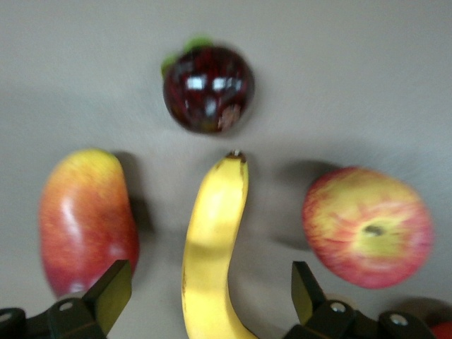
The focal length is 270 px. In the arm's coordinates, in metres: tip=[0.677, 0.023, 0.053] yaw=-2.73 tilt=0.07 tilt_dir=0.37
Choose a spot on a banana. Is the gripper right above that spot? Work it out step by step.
Banana: pixel (210, 318)
Where the gripper would land: (215, 259)
Gap right in the picture ≈ -0.005 m
Gap up in the picture ≈ -0.045 m
Picture right, in the arm's axes = (cos(yaw), sin(yaw)) = (cos(-2.73), sin(-2.73)) = (-0.916, -0.400)
Picture up, in the arm's axes = (-sin(yaw), cos(yaw)) = (0.400, -0.916)
Move = gap right × picture right + gap up × picture up = -0.005 × (-0.916, -0.400) + (-0.045) × (0.400, -0.916) = (-0.013, 0.043) m
Goal = tip + move = (0.677, 0.023) + (-0.013, 0.043) = (0.664, 0.066) m
Length of the move = √((-0.013)² + 0.043²) = 0.045 m
Lined up (within 0.02 m)? 0.045 ≥ 0.02, so no
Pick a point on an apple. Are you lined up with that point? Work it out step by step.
Apple: pixel (368, 225)
Where the gripper would land: (215, 259)
Gap right in the picture ≈ 0.090 m
Gap up in the picture ≈ 0.032 m
Picture right, in the arm's axes = (cos(yaw), sin(yaw)) = (cos(-2.73), sin(-2.73)) = (-0.916, -0.400)
Picture up, in the arm's axes = (-sin(yaw), cos(yaw)) = (0.400, -0.916)
Move = gap right × picture right + gap up × picture up = 0.090 × (-0.916, -0.400) + 0.032 × (0.400, -0.916) = (-0.070, -0.065) m
Goal = tip + move = (0.677, 0.023) + (-0.070, -0.065) = (0.607, -0.042) m
Length of the move = √((-0.070)² + (-0.065)²) = 0.096 m
Lined up (within 0.02 m)? 0.096 ≥ 0.02, so no
